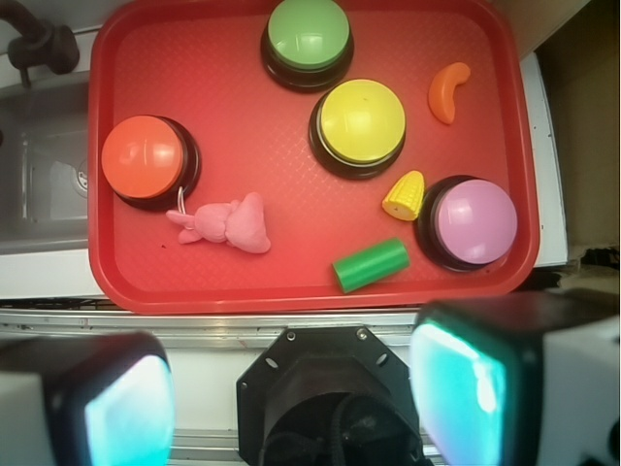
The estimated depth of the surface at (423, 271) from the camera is 296 mm.
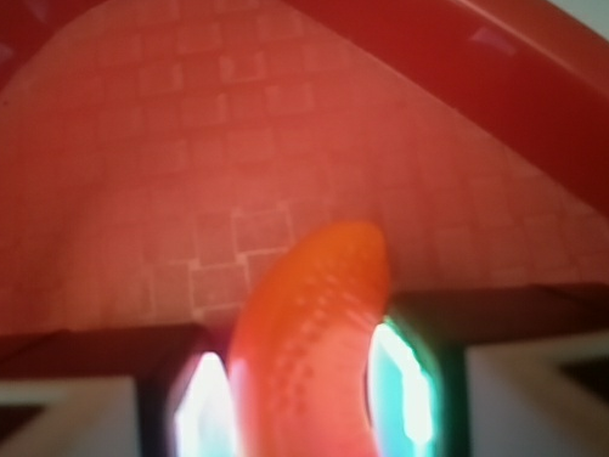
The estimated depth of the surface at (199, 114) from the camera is 77 mm.
